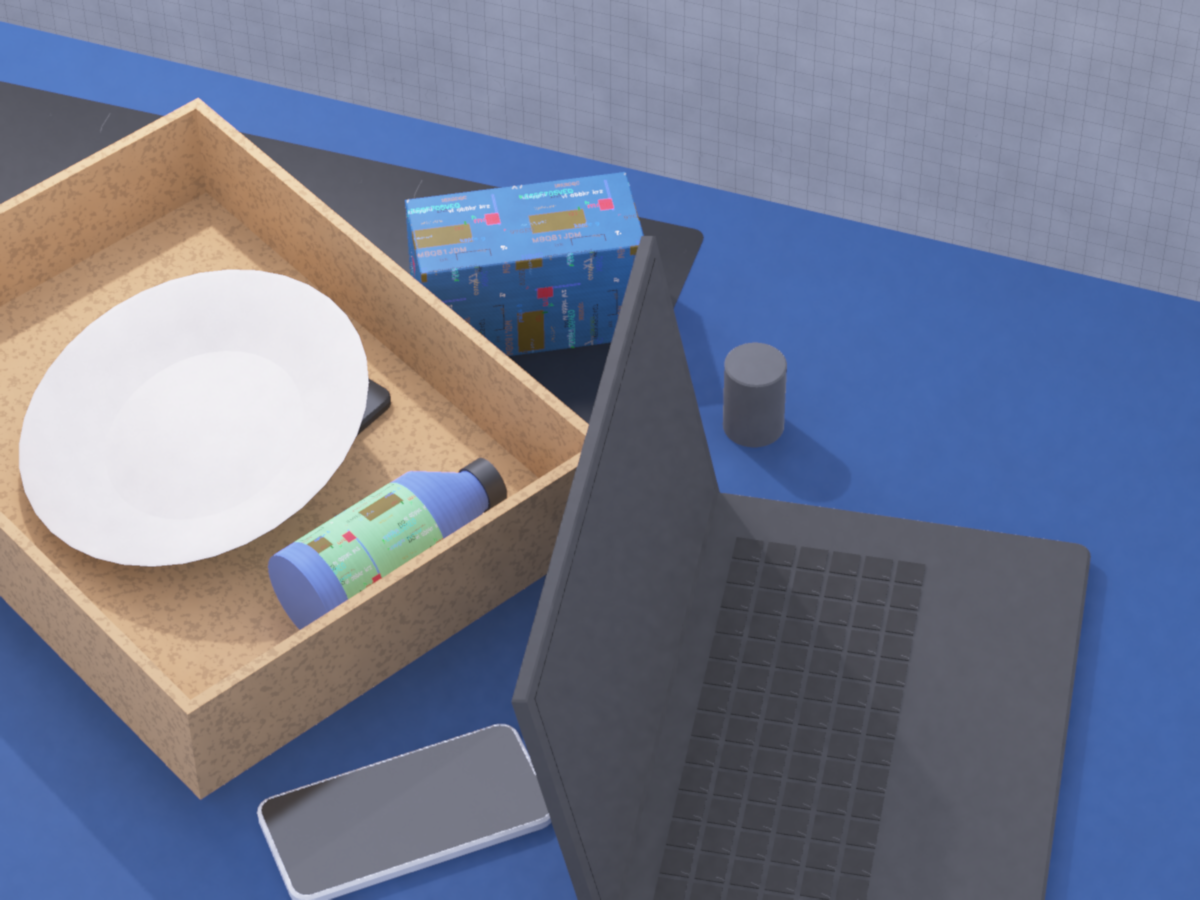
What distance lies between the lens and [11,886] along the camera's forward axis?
181.7 cm

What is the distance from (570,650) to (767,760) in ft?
0.66

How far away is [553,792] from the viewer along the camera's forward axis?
168.0 cm

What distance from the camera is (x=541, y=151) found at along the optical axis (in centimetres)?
221.7

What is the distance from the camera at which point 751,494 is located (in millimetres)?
2008

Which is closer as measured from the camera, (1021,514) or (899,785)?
(899,785)

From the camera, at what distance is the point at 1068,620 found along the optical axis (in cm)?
192.4

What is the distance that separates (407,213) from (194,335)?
0.491 ft

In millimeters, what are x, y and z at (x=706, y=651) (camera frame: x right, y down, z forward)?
(60, 114, 1910)

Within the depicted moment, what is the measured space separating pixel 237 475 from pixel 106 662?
169 mm

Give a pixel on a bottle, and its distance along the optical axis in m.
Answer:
(379, 537), 1.906 m

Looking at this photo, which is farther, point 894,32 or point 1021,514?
point 894,32

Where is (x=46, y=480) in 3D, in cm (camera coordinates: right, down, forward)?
(-32.8, 1.8, 199.8)

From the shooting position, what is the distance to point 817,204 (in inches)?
100.82

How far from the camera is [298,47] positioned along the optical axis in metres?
2.63

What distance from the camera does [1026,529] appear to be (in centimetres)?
198.7

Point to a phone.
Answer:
(403, 814)

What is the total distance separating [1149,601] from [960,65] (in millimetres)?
595

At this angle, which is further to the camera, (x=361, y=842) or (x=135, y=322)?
(x=135, y=322)
